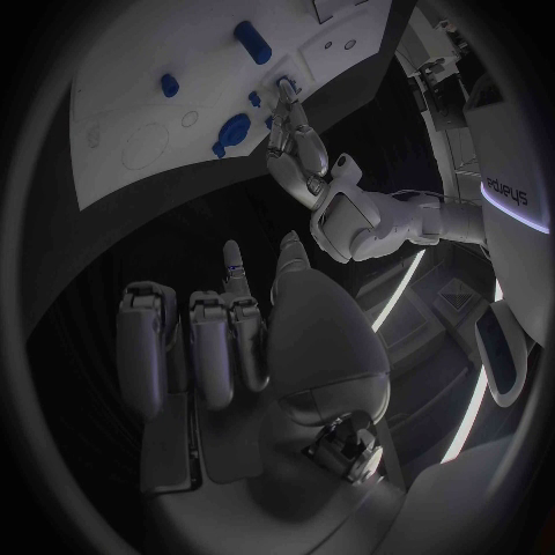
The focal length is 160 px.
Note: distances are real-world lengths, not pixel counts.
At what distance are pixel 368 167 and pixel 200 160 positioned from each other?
1353 mm

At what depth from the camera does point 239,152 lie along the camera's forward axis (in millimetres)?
330

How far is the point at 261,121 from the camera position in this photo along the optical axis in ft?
0.858

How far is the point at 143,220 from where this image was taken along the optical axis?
0.845 feet

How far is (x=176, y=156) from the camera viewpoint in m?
0.185

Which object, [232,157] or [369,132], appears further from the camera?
[369,132]

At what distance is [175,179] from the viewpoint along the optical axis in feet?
0.780

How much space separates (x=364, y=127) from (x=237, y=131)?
135.1 centimetres

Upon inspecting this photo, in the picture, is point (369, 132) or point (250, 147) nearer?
point (250, 147)

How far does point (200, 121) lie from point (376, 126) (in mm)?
1446

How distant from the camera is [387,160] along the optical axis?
93.8cm

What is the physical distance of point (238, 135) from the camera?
0.224 m

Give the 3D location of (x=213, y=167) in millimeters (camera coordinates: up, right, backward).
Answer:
(205, -142, -312)

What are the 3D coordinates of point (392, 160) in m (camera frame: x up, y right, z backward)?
(0.770, 0.976, -0.918)

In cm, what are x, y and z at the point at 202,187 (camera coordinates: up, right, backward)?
(19.5, -19.4, -37.2)

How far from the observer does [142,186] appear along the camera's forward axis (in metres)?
0.177

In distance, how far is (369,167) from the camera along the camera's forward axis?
1.039m

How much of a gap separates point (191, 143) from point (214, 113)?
0.053 meters

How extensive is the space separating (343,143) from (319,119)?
2.964 feet

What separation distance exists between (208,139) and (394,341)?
265.1 cm
